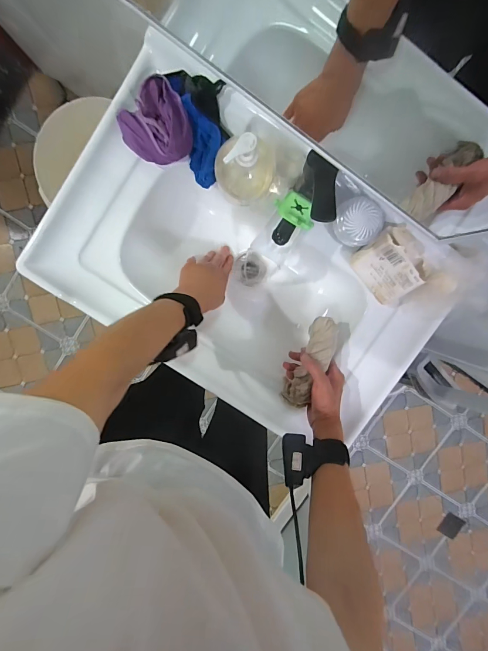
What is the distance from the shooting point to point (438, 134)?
0.533 metres

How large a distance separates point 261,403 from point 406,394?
1.059 meters

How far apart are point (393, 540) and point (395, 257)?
1.481m

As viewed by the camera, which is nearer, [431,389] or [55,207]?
[55,207]

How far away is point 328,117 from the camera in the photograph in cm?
52.0

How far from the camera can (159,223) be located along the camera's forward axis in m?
0.571

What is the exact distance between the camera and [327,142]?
1.817 ft

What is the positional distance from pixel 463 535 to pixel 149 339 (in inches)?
70.71

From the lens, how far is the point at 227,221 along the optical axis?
0.622 m

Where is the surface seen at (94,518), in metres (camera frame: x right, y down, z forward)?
(-0.105, 0.136, 0.236)

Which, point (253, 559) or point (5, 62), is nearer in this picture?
point (253, 559)

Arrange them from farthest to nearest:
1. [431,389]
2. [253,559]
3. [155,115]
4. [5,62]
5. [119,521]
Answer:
[5,62] > [431,389] > [155,115] > [253,559] > [119,521]

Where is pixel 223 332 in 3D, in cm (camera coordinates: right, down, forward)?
(-3.8, 1.2, 61.4)

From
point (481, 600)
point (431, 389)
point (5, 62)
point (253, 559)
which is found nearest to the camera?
point (253, 559)

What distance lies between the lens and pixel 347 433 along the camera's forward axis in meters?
0.565

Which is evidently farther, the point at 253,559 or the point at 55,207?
the point at 55,207

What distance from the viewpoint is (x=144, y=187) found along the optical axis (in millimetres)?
530

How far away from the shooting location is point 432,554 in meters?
1.492

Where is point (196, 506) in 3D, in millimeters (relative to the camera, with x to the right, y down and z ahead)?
(-47, 178, 331)

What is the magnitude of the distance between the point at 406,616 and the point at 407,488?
60.1 cm

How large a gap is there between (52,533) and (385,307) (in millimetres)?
528

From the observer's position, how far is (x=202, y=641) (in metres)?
0.177

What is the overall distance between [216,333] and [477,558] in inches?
68.80
